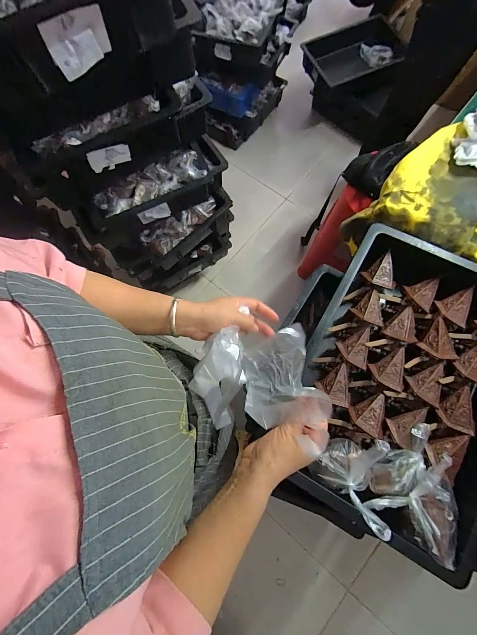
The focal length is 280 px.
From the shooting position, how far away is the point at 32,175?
1.863ft

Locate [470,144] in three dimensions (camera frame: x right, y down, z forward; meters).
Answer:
(0.476, -0.354, 0.603)

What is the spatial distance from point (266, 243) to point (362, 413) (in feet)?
3.71

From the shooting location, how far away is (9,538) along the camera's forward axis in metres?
0.14

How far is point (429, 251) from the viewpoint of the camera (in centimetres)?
49.4

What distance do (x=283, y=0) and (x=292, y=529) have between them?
2103mm

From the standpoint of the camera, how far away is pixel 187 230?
920 mm

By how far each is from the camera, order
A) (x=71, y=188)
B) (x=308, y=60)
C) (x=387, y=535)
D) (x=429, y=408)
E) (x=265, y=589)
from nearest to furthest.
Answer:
(x=387, y=535), (x=429, y=408), (x=71, y=188), (x=265, y=589), (x=308, y=60)

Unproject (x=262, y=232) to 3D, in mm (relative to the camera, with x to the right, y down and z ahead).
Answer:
(119, -433, 1465)

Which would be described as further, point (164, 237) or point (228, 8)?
point (228, 8)

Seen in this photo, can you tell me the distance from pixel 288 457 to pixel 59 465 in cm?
22.3

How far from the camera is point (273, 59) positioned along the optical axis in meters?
1.25

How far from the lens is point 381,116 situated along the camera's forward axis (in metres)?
1.42

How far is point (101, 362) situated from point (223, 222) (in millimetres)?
975

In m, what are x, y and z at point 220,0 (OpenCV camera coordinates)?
(-0.079, -1.330, 1.237)

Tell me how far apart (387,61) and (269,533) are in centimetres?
211.4

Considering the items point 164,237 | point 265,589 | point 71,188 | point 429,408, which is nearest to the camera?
point 429,408

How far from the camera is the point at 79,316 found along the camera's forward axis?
0.726 feet

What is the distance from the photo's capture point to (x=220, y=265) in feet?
4.91

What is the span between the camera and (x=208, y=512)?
1.008 feet

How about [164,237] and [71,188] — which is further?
[164,237]

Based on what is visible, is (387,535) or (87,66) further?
(87,66)

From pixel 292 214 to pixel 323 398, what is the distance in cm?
125.4
